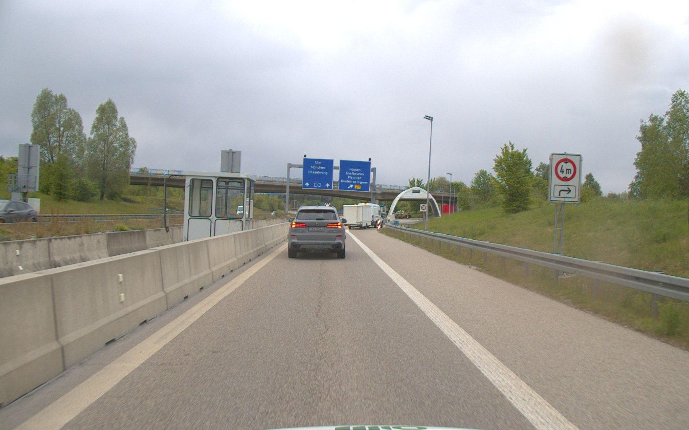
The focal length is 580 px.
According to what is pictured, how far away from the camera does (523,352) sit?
6.53 m

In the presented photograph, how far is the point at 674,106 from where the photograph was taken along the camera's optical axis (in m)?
40.4

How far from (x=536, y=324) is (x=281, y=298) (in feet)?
14.8

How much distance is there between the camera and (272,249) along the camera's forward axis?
2454 centimetres

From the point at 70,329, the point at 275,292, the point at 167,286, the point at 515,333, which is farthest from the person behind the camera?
the point at 275,292

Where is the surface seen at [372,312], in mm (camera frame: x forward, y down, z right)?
(9004, 1501, 350)

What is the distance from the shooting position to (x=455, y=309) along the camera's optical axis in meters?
9.42

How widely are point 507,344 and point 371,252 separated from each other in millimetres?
16831

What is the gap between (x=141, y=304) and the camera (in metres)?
7.72

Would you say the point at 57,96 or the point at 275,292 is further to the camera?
the point at 57,96

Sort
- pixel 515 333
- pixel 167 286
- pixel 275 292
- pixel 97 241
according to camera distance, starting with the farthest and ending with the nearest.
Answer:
pixel 97 241
pixel 275 292
pixel 167 286
pixel 515 333

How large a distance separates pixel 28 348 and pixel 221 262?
8.82 metres

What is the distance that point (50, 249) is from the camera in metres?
13.3

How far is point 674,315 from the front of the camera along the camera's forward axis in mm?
7588

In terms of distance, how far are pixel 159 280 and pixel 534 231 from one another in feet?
79.3

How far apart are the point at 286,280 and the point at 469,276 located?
467 centimetres

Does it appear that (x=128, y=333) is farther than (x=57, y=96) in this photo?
No

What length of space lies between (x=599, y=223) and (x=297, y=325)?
2143 cm

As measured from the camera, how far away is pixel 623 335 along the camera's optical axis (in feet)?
24.7

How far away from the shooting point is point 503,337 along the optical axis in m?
7.31

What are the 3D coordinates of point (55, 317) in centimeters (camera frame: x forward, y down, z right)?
(542, 95, -276)

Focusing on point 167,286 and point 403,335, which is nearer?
point 403,335

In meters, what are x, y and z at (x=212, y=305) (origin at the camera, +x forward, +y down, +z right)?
(9.50, 1.47, -2.25)
